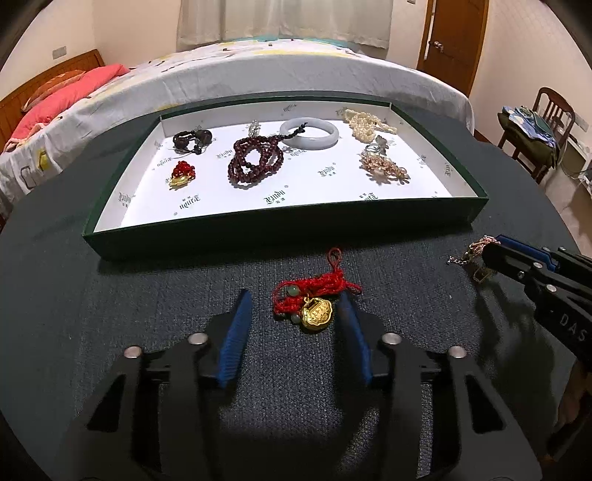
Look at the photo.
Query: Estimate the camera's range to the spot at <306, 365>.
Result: 4.1in
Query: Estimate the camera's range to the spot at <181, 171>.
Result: 7.3in
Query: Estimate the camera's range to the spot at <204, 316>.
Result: 4.7in
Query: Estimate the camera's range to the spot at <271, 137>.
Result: 8.7in
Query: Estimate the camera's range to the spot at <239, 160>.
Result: 7.6in
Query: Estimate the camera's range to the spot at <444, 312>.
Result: 4.8in
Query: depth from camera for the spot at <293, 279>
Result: 5.4in
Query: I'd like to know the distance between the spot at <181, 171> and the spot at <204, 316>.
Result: 5.4in
